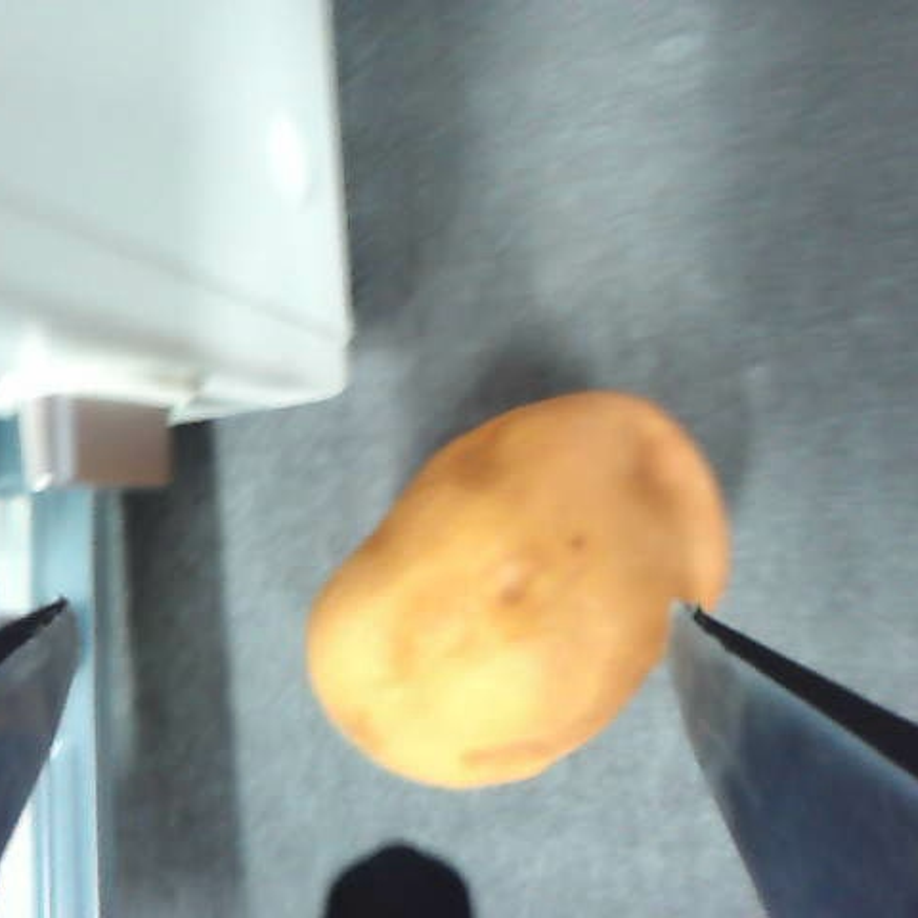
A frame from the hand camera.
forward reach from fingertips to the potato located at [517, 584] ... 0.022 meters.
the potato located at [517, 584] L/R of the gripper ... Right.
